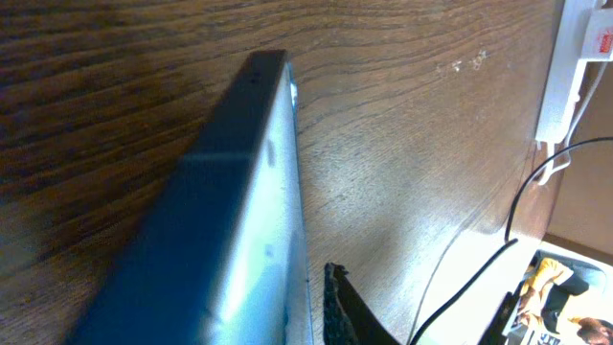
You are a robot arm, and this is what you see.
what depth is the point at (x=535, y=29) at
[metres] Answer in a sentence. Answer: Measured from the camera, the point at (x=535, y=29) is 0.289 m away.
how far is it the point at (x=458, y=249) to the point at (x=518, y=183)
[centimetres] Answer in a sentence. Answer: The distance from the point at (x=458, y=249) to the point at (x=518, y=183) is 18.8 cm.
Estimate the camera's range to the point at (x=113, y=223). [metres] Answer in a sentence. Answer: The range from the camera to the point at (x=113, y=223) is 0.078 m.
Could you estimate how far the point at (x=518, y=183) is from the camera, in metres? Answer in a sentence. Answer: The point at (x=518, y=183) sits 0.402 m from the camera.
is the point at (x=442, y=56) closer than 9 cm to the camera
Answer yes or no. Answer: No
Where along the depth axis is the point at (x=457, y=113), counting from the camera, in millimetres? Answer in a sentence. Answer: Measured from the camera, the point at (x=457, y=113) is 209 mm away.
